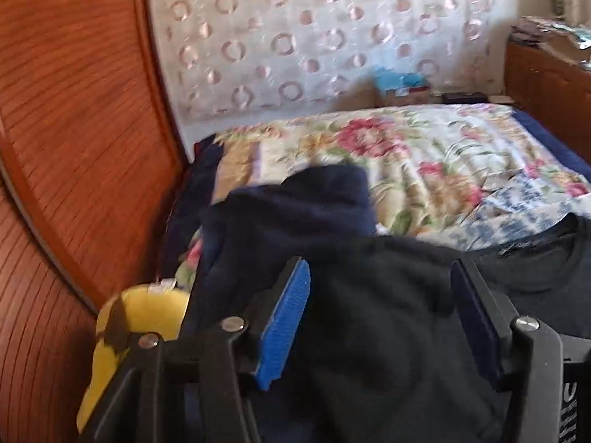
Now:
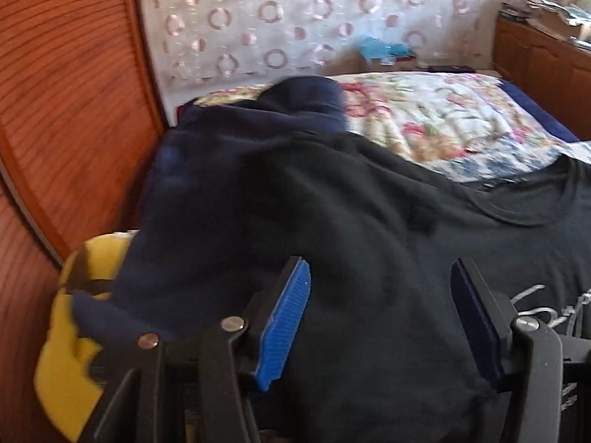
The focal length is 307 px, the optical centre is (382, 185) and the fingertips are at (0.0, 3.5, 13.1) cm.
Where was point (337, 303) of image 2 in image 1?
[375, 386]
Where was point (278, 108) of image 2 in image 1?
[308, 195]
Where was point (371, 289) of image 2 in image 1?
[404, 374]
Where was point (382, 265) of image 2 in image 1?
[412, 352]
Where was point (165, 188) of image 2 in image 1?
[209, 278]
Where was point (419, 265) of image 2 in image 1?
[440, 346]
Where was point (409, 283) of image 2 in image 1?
[432, 363]
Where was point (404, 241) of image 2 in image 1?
[430, 326]
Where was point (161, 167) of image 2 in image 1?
[203, 257]
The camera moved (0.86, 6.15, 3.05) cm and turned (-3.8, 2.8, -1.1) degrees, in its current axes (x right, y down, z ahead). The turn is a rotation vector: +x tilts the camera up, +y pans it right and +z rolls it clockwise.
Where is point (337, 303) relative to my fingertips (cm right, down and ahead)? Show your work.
Match in image 1: (375, 386)
Lens distortion: too large to triangulate
Depth: about 14.2 cm
Right of the camera: about -2.2 cm
Down from the camera: about 5.9 cm
From the fingertips = (right, down, depth) - fingertips = (-2.2, 5.9, 14.2) - (0.0, 3.5, 13.1) = (-2.2, 2.4, 1.1) cm
Would closing now pinch that exact spot? no
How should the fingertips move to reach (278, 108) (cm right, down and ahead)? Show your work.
Match in image 1: (308, 195)
Lens distortion: too large to triangulate
Depth: about 25.0 cm
Right of the camera: about -9.0 cm
Down from the camera: about -6.7 cm
From the fingertips = (right, down, depth) - fingertips = (-9.0, -6.7, 25.0) - (0.0, 3.5, 13.1) = (-9.0, -10.2, 11.9) cm
Would closing now pinch that exact spot? no
